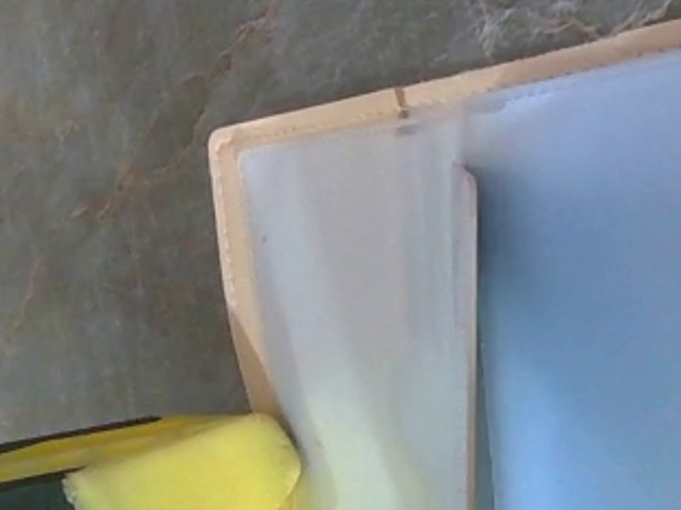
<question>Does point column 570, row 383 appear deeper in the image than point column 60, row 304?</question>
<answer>No</answer>
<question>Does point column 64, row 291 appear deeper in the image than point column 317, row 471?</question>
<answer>Yes</answer>
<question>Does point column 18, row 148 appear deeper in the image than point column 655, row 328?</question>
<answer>Yes</answer>
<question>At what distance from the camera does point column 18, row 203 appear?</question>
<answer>34.4 centimeters</answer>
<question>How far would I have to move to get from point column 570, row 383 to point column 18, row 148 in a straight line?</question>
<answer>27.6 centimeters</answer>
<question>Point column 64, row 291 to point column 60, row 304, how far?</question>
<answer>0.8 centimeters</answer>
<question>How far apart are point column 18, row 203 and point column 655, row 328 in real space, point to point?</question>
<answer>29.1 centimeters</answer>
